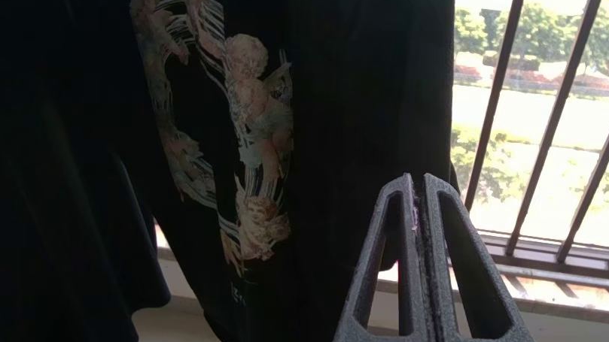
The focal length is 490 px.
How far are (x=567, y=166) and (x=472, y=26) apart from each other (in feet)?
1.25

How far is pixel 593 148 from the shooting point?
95.2 cm

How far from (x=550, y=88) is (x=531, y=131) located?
0.10 m

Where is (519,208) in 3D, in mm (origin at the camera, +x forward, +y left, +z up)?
(1055, -485, -83)

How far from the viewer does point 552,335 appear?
3.712 feet

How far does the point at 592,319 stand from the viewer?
1.06m

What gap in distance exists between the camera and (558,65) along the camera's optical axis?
86.6cm

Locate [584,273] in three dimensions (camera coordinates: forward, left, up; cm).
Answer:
(108.6, -67.3, -24.4)

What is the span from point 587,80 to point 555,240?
0.43 meters

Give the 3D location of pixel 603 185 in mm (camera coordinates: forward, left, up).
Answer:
(1001, -656, -28)

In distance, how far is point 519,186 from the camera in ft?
3.45

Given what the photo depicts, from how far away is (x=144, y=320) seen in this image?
140.0 cm

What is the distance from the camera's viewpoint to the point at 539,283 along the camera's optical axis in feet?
3.64

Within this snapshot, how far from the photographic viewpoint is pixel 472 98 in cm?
95.2

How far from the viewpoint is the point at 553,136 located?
3.065 ft
